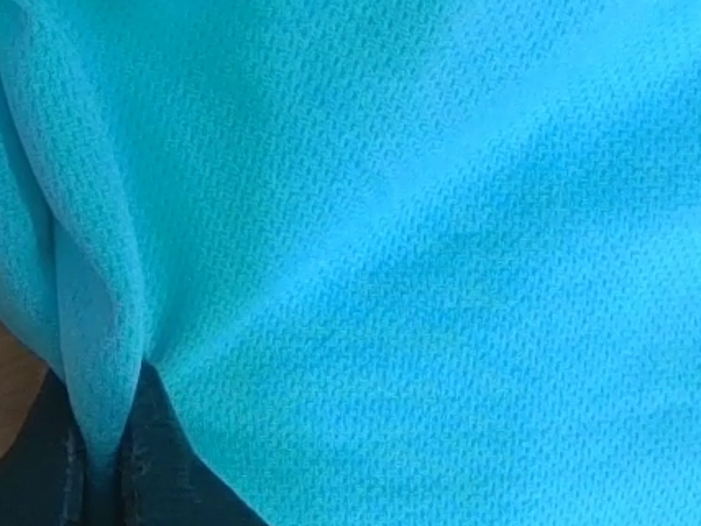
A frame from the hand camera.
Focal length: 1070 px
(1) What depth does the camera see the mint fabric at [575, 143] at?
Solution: Looks like 0.166 metres.
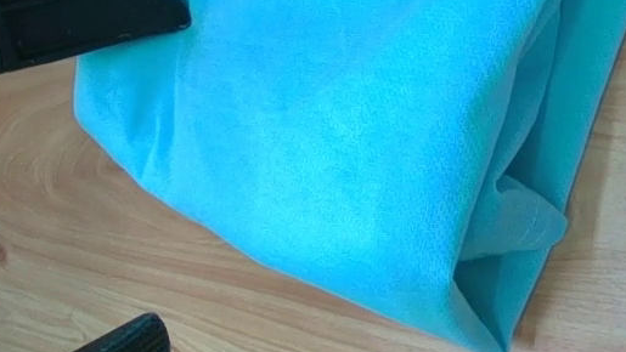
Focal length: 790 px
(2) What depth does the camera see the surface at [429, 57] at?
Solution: Looks like 0.235 metres.
